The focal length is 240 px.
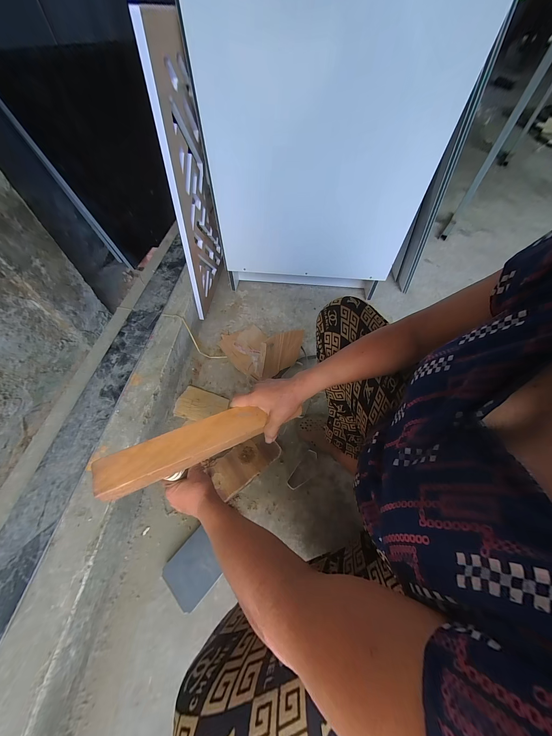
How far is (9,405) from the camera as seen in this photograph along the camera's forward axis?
2.423ft

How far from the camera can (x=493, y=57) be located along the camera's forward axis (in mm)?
531

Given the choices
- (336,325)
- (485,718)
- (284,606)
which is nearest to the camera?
(485,718)

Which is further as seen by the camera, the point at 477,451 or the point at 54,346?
the point at 54,346

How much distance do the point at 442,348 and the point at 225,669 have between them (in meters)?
0.37

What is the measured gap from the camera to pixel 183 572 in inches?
19.15

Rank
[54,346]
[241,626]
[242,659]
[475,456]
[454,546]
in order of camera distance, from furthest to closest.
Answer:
[54,346]
[241,626]
[242,659]
[475,456]
[454,546]

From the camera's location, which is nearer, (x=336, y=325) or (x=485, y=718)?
(x=485, y=718)

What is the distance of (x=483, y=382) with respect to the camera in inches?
7.32

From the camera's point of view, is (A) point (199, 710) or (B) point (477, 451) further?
(A) point (199, 710)

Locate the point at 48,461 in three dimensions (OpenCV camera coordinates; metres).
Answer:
(-0.483, 0.198, 0.502)

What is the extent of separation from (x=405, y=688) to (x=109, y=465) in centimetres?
37.0

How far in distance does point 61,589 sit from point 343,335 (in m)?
0.66

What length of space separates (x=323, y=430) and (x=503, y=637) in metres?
0.53

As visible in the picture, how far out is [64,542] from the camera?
432 millimetres

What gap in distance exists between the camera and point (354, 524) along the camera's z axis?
550mm

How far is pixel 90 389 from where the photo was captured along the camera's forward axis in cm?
60.0

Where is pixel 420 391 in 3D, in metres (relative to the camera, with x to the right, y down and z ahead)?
(0.153, 0.024, 0.251)

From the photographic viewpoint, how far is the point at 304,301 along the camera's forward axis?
3.280ft

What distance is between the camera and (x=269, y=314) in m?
0.95

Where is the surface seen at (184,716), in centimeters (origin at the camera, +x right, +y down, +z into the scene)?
(-7.6, 29.1, 19.8)

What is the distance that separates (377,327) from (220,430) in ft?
1.09

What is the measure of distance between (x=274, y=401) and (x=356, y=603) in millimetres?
243
